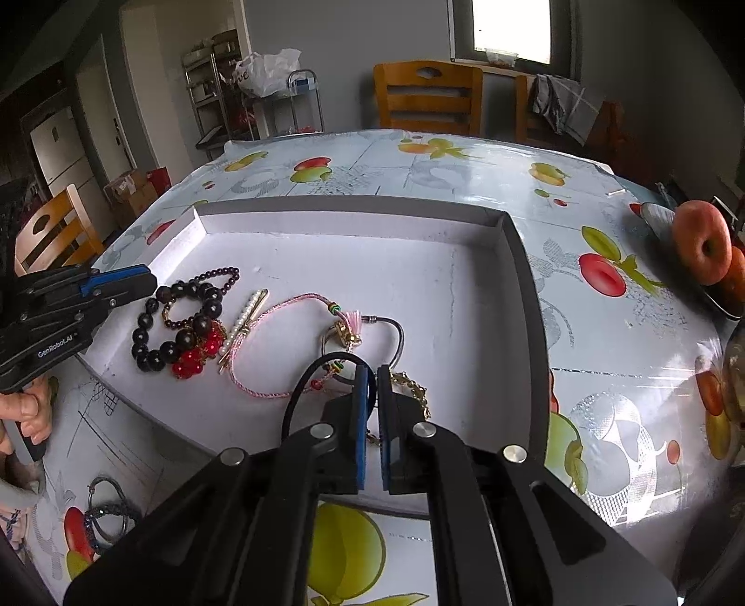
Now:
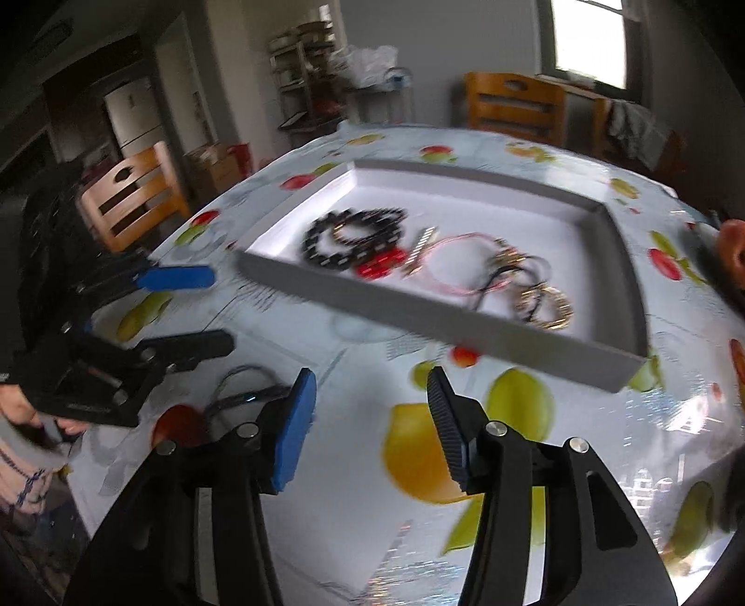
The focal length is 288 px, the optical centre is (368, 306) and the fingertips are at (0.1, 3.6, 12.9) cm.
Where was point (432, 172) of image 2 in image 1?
[281, 208]
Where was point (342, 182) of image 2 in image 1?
[191, 233]
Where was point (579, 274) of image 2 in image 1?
[461, 330]
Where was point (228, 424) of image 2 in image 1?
[101, 532]
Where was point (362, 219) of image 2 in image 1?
[193, 289]
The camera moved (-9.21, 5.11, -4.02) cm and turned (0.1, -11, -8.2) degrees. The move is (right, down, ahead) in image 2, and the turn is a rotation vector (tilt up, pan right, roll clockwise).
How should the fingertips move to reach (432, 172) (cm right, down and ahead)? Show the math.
Match in image 1: (281, 208)
Lens distortion: too large to triangulate
Depth by eye ≈ 28.1 cm
Right of the camera ≈ 6.9 cm
Down from the camera ≈ -14.4 cm
Offset = (right, down, depth) - fingertips = (6.9, -14.4, 28.1) - (0.1, 3.6, 12.9) = (6.8, -18.0, 15.2) cm
Would closing now pinch that exact spot? no
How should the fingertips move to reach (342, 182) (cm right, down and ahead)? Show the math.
Match in image 1: (191, 233)
Lens distortion: too large to triangulate
Depth by eye ≈ 31.5 cm
Right of the camera ≈ -3.0 cm
Down from the camera ≈ -14.5 cm
Offset = (right, down, depth) - fingertips = (-3.0, -14.5, 31.5) - (0.1, 3.6, 12.9) = (-3.1, -18.1, 18.6) cm
Would closing now pinch that exact spot? no
